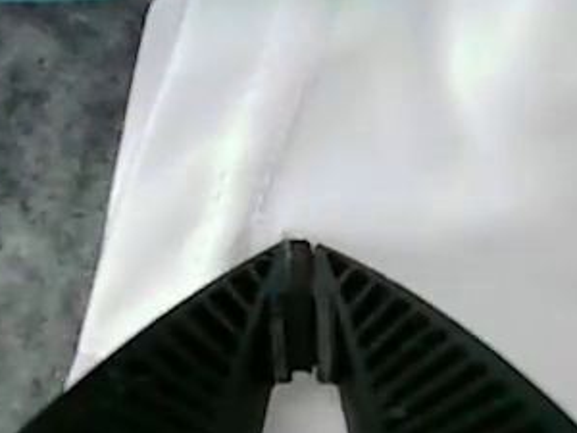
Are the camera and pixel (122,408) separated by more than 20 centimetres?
no
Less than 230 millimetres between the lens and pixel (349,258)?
yes
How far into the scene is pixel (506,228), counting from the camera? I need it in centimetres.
approx. 12.7 centimetres
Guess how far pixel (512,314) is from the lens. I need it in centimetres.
approx. 13.0 centimetres
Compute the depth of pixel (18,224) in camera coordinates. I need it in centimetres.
approx. 13.8 centimetres
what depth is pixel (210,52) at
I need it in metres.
approx. 0.125 metres
